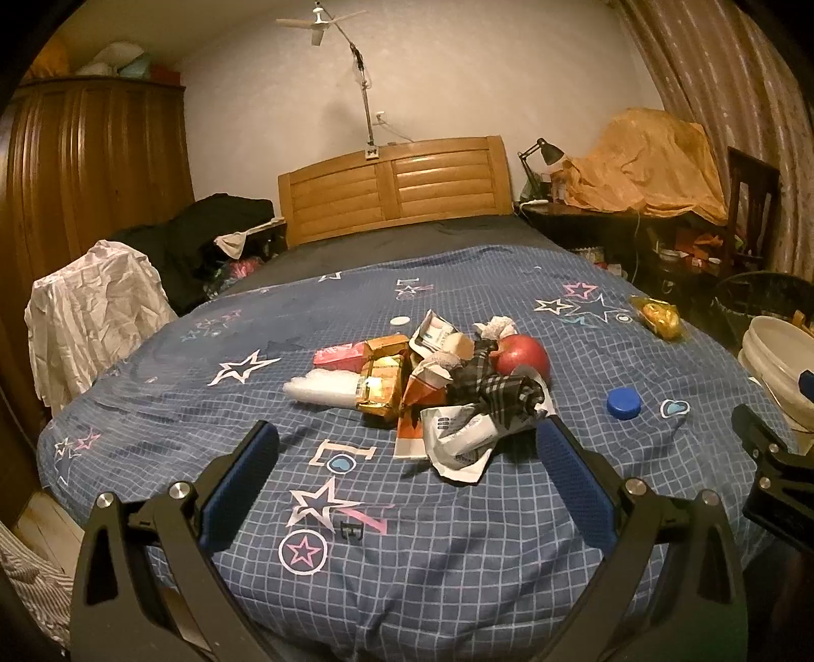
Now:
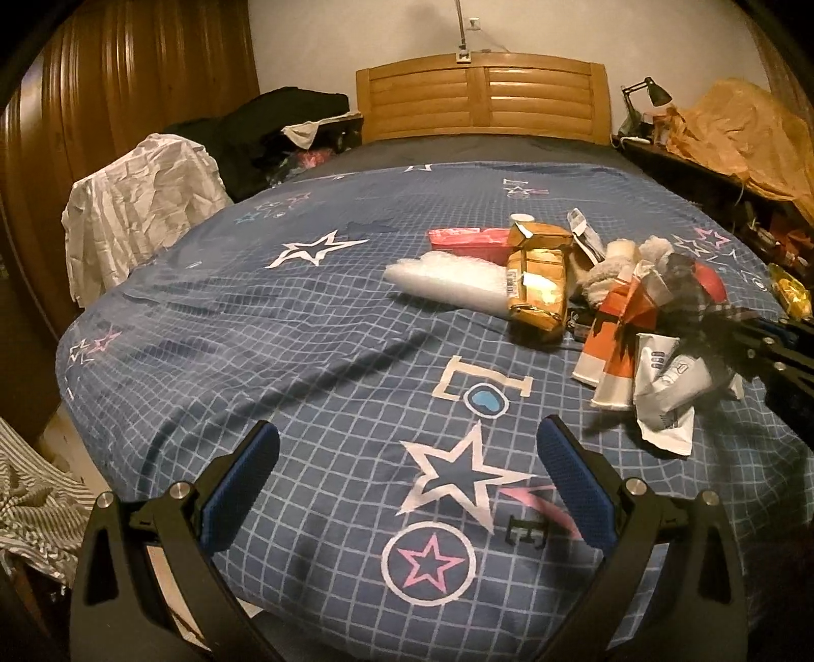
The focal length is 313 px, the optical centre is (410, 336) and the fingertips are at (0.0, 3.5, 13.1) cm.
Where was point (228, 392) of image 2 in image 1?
[193, 472]
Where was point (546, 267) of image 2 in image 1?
[385, 370]
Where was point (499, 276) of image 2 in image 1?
[356, 382]
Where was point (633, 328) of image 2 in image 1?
[421, 406]
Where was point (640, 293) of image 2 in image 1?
[420, 384]
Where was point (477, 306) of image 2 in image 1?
[342, 405]
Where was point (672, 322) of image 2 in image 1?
[460, 394]
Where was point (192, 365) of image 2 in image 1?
[165, 458]
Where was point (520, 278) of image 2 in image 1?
[365, 382]
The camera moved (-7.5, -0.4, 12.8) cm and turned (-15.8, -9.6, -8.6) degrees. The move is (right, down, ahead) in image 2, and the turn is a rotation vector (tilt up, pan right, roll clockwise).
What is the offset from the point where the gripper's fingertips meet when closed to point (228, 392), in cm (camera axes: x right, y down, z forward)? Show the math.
Match in image 1: (193, 472)
Lens distortion: too large to triangulate
Depth ≈ 19.5 cm
Right of the camera ≈ -13.1 cm
Down from the camera ≈ 4.0 cm
From the fingertips = (right, down, depth) - fingertips = (-13.1, 4.0, 19.5) - (0.0, 3.5, 13.1) = (-13.1, 0.5, 6.4) cm
If I closed now, would that point be between the fingertips? no
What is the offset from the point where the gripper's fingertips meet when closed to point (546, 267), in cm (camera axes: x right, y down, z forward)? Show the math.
Match in image 1: (385, 370)
Lens distortion: too large to triangulate
Depth ≈ 22.9 cm
Right of the camera ≈ 10.8 cm
Down from the camera ≈ -5.5 cm
From the fingertips = (right, down, depth) - fingertips = (10.8, -5.5, 22.9) - (0.0, 3.5, 13.1) = (10.8, -9.0, 9.8) cm
If I closed now, would that point be between the fingertips? no
